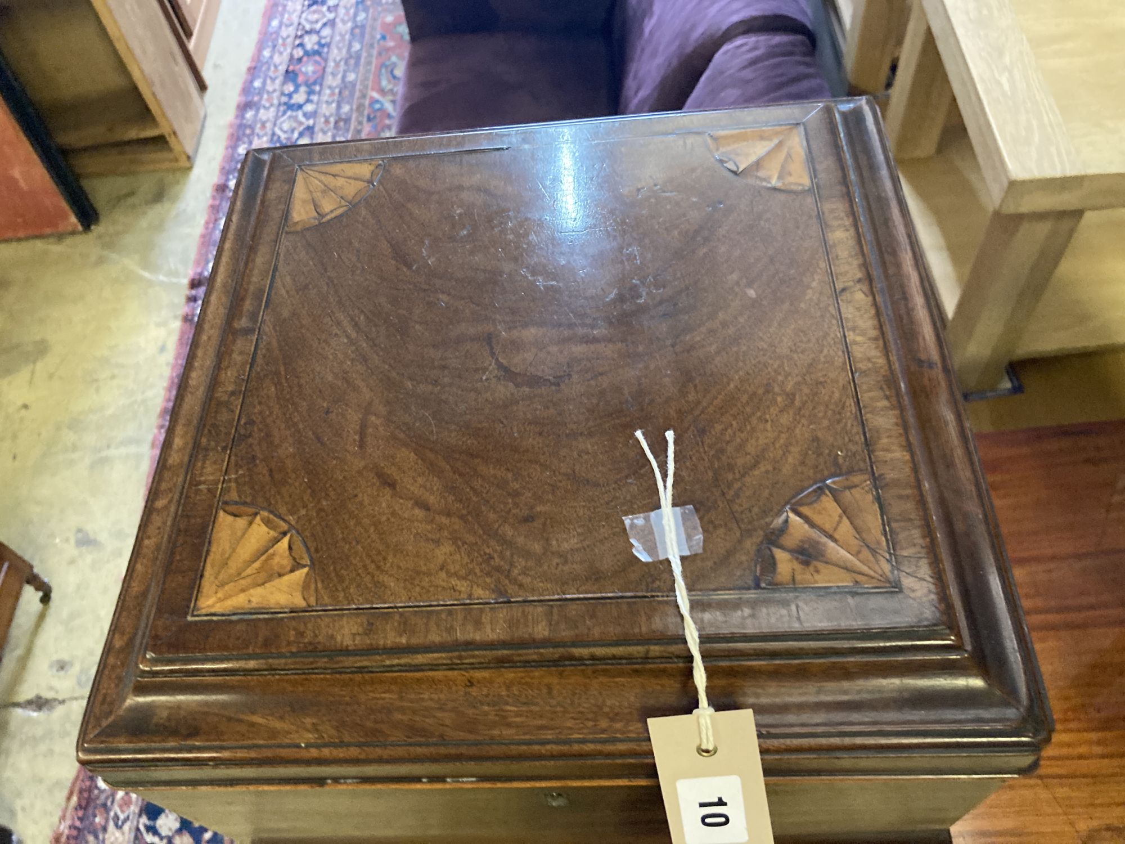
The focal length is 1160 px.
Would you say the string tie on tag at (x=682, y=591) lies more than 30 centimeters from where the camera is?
yes
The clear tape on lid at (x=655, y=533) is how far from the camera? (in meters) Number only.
0.573
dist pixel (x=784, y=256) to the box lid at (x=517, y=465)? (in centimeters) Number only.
20.1
